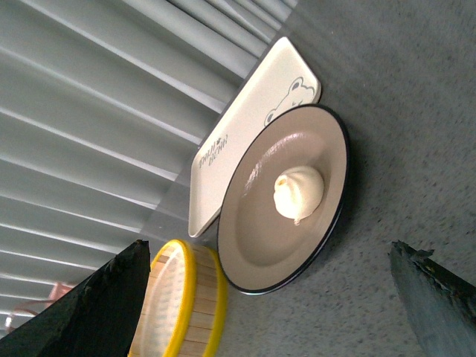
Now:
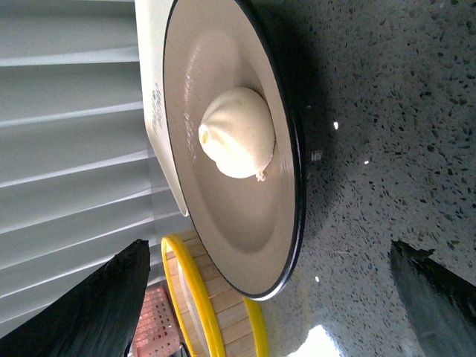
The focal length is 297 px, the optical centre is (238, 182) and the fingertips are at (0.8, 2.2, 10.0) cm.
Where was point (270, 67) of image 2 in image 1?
[345, 165]
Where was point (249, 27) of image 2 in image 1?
[342, 143]
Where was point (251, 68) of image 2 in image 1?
[326, 162]
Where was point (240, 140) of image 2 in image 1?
[303, 193]
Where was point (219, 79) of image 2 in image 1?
[296, 158]
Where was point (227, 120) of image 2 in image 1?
[302, 180]
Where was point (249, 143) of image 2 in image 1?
[307, 198]
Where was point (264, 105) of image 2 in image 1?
[322, 183]
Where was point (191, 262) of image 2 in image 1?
[193, 265]
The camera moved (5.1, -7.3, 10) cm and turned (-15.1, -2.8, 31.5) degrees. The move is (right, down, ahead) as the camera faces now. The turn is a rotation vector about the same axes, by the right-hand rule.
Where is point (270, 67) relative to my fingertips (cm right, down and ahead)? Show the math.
Match in image 1: (345, 165)
Lens distortion: small
Corrected for the turn = (345, 165) rotated by (15.1, 2.8, -31.5) degrees = (321, 22)
Parallax in x = 321 - 270 = 51 px
Pixels from centre = 321 - 238 = 83 px
Depth = (focal length · move right - pixels from centre · move ahead) / parallax = (297 · 5.1 - 83 · 10) / 51 = (1514.7 - 830) / 51 = 684.7 / 51 = 13.4 cm
Right of the camera = (x - centre x) · depth / focal length = (270 - 238) · 13.4 / 297 = 1.4 cm
Down from the camera = (y - centre y) · depth / focal length = (67 - 182) · 13.4 / 297 = -5.2 cm
From the fingertips = (right, down, depth) - fingertips = (1.4, -5.2, 13.4) - (0.8, 2.2, 10.0) = (0.6, -7.4, 3.4) cm
Between the fingers? no
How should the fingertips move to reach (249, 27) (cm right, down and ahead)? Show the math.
Match in image 1: (342, 143)
Lens distortion: small
Corrected for the turn = (342, 143) rotated by (15.1, 2.8, -31.5) degrees = (306, 0)
Parallax in x = 306 - 249 = 57 px
Pixels from centre = 306 - 238 = 68 px
Depth = (focal length · move right - pixels from centre · move ahead) / parallax = (297 · 5.1 - 68 · 10) / 57 = (1514.7 - 680) / 57 = 834.7 / 57 = 14.6 cm
Right of the camera = (x - centre x) · depth / focal length = (249 - 238) · 14.6 / 297 = 0.5 cm
Down from the camera = (y - centre y) · depth / focal length = (27 - 182) · 14.6 / 297 = -7.6 cm
From the fingertips = (right, down, depth) - fingertips = (0.5, -7.6, 14.6) - (0.8, 2.2, 10.0) = (-0.3, -9.8, 4.6) cm
Between the fingers? no
